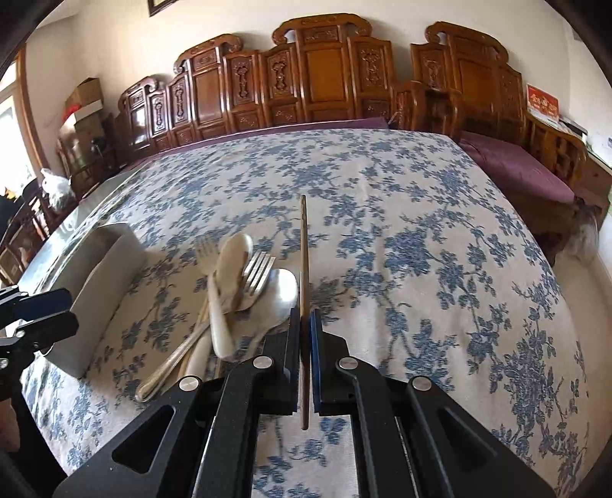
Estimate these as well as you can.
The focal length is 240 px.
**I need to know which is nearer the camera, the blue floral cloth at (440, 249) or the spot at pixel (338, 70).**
the blue floral cloth at (440, 249)

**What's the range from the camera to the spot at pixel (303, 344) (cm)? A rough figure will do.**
about 11 cm

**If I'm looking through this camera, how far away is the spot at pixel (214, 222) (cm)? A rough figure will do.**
about 30 cm

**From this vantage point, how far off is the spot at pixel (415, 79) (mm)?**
about 828 mm

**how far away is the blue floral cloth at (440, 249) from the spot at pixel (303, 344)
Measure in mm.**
about 182 mm

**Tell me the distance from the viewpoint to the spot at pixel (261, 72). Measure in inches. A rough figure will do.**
about 38 in

